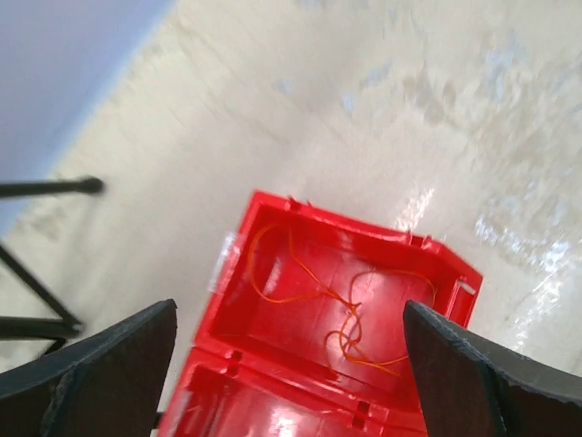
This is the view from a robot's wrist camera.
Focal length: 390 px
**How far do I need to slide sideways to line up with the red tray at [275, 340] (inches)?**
0.8 in left

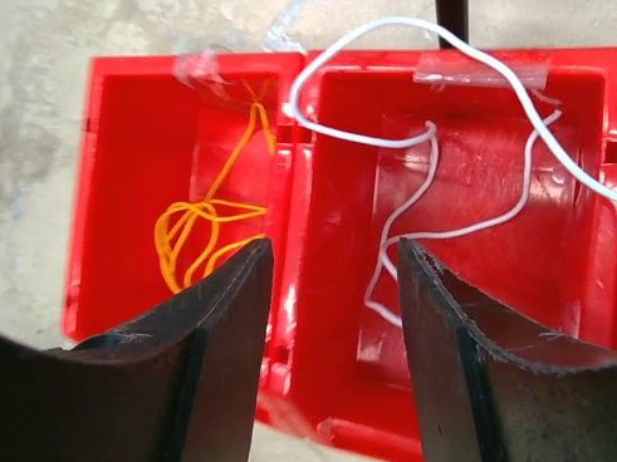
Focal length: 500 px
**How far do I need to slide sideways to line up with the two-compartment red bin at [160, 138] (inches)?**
3.9 in left

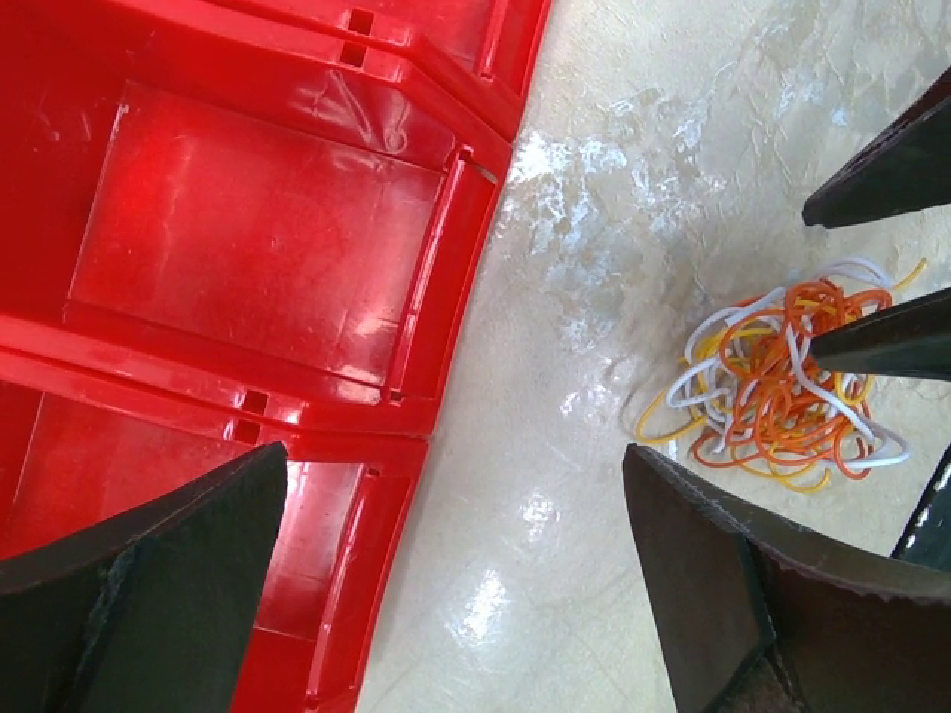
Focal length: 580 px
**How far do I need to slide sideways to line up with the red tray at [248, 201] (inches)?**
3.7 in left

